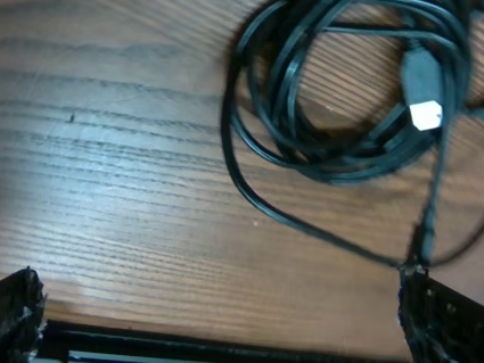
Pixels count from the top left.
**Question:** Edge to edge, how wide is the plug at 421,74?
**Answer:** 0.017 m

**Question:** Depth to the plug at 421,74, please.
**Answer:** 0.168 m

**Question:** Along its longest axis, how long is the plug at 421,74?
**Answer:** 0.040 m

